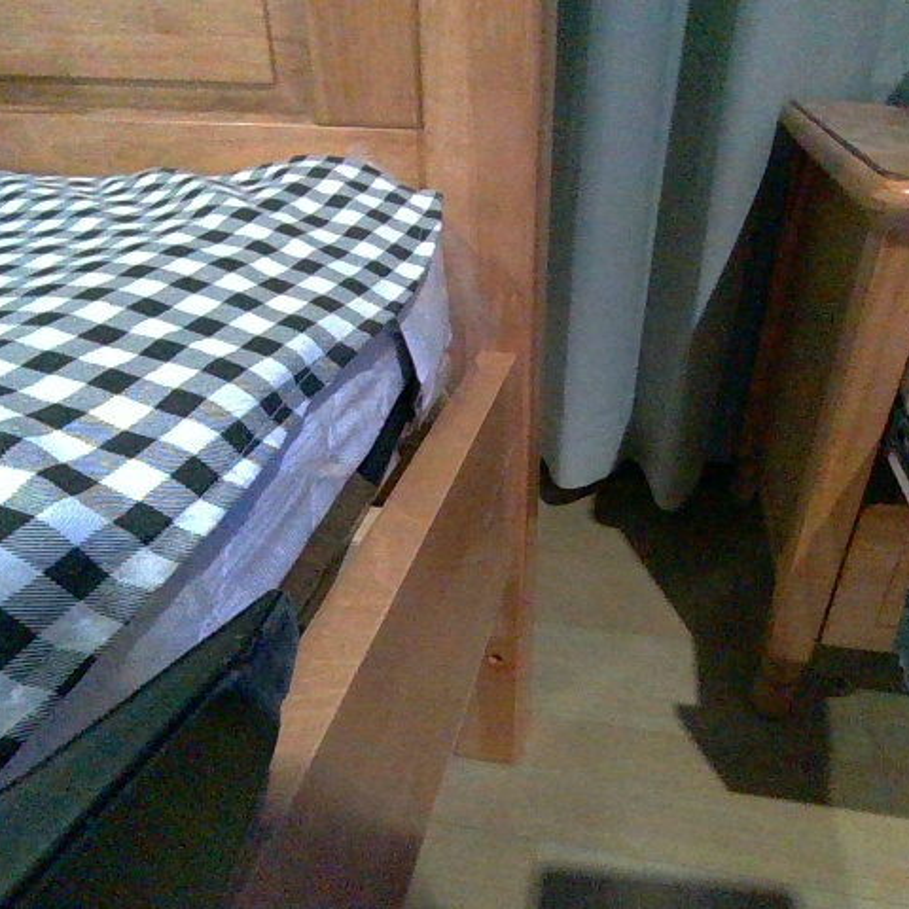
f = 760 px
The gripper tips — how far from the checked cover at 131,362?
~181mm.
